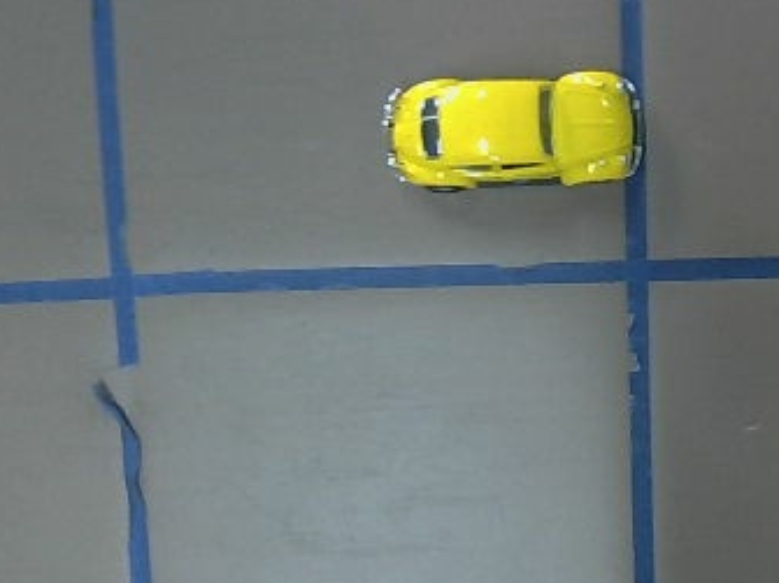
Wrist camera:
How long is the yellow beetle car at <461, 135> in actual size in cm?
About 10.9 centimeters
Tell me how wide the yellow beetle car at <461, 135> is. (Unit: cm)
About 4.2 centimeters
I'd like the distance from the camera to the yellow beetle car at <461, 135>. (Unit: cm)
About 45.5 centimeters
